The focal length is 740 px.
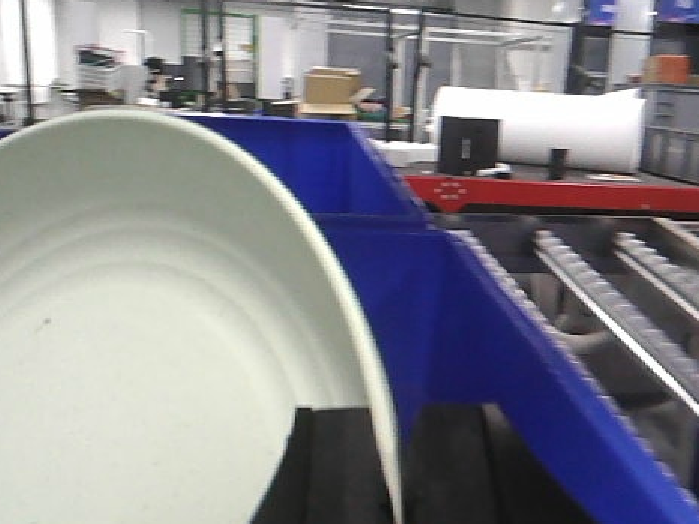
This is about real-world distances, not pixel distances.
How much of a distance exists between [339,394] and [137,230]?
2.87 inches

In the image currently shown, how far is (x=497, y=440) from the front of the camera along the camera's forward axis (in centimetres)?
10.1

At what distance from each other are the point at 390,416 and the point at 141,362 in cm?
9.4

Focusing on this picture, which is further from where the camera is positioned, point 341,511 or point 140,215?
point 140,215

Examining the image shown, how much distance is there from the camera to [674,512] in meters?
0.30

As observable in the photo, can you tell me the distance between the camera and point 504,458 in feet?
0.32

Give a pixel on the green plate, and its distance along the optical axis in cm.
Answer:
(113,416), 18.8 cm

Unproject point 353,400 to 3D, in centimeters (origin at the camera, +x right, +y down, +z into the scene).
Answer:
(0.1, 2.7, 14.6)

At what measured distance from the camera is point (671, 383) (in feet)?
2.92

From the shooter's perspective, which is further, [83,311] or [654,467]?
[654,467]

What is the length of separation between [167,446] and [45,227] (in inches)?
2.65

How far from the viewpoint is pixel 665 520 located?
297 mm

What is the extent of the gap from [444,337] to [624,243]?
668 mm

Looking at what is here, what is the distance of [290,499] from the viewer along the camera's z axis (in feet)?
0.30

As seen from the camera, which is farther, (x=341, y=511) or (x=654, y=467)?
(x=654, y=467)

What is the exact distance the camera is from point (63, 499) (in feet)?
0.62

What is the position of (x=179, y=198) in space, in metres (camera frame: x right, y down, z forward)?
(-0.041, -0.015, 0.181)

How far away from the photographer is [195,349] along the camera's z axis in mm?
182
